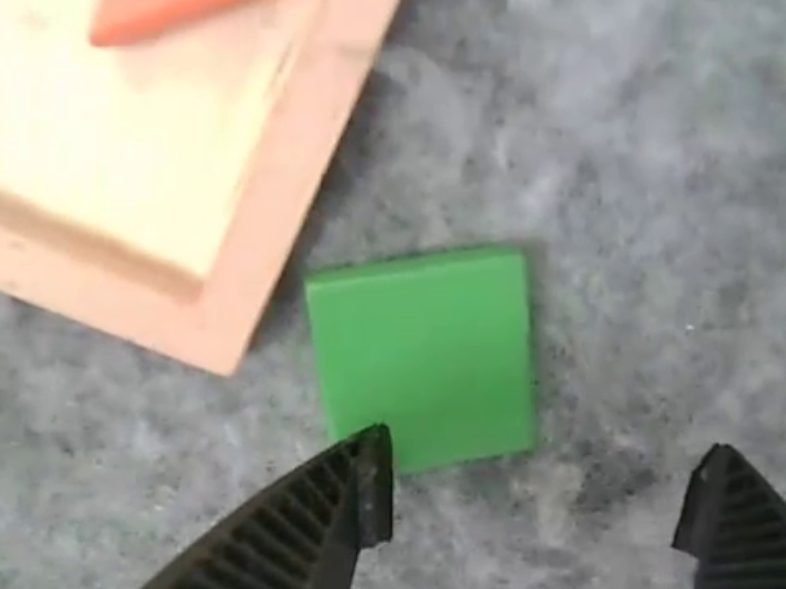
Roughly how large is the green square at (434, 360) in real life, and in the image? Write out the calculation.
Physical span ~ 3.6 cm
Edge pixels: (318, 378), (532, 345)
Span in the image = sqrt((532 - 318)**2 + (378 - 345)**2) = 217 px
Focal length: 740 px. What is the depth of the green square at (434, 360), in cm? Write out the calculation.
Depth = focal length * physical span / span in the image = 740 * 3.6 / 217 = 12.3 cm
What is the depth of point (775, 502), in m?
0.11
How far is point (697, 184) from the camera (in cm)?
12.4
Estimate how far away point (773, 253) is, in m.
0.13
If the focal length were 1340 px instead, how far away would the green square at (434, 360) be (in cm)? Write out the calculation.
Depth = focal length * physical span / span in the image = 1340 * 3.6 / 217 = 22.2 cm
